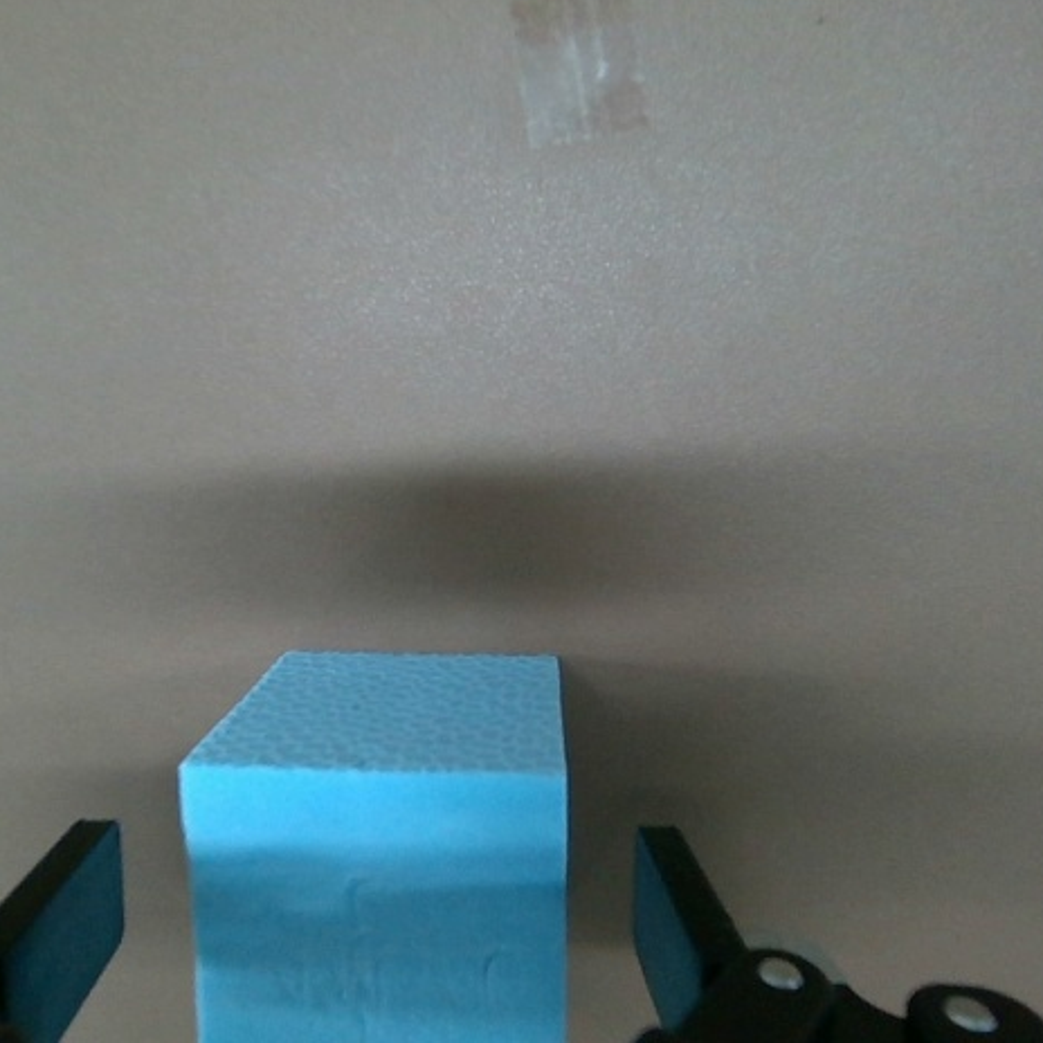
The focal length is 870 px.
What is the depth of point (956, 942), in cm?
17.7
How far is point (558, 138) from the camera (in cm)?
15.9
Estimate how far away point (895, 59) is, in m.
0.151
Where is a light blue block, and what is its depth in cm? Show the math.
Location: (376, 805)
Edge pixels: (189, 848), (565, 848)
Span in pixels = 565 - 189 = 376 px
Actual span ≈ 5.5 cm
Depth = focal length × actual span / span in pixels = 870 × 5.5 / 376 = 12.7 cm
